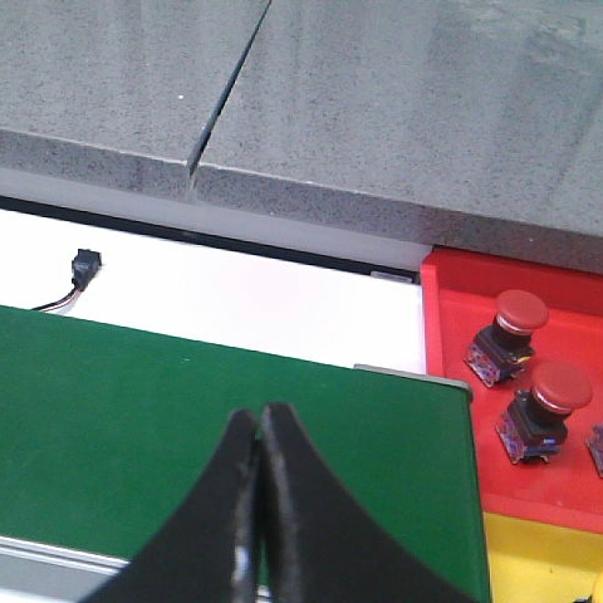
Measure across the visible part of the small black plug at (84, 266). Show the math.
True size ≈ 3.5 cm
Opposite edges: (74, 284), (93, 251)
Apparent size = sqrt((93 - 74)^2 + (284 - 251)^2) = 38 px
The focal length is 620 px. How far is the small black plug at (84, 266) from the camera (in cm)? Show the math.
Depth = focal length * true size / apparent size = 620 * 3.5 / 38 = 57.1 cm
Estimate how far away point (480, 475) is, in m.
0.44
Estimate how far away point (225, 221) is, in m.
0.57
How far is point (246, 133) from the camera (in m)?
0.57
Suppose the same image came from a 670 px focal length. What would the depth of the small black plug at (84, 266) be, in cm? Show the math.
Depth = focal length * true size / apparent size = 670 * 3.5 / 38 = 61.7 cm
